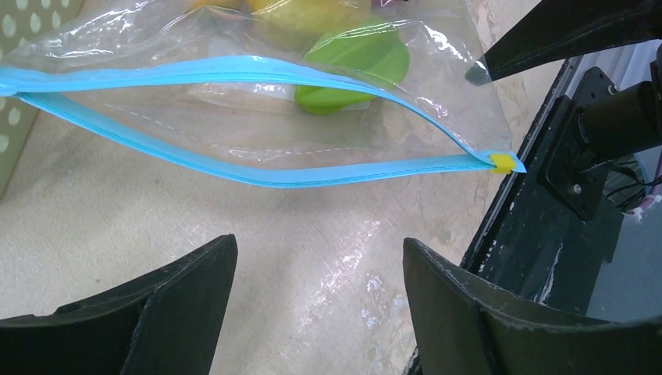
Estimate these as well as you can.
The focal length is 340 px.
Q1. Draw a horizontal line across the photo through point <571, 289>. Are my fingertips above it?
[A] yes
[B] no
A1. A

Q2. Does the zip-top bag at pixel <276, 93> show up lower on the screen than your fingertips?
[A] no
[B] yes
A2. A

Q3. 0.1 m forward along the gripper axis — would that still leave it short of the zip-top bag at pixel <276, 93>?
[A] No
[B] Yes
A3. B

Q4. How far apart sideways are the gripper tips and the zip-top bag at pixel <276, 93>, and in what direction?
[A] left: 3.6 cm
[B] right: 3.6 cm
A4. A

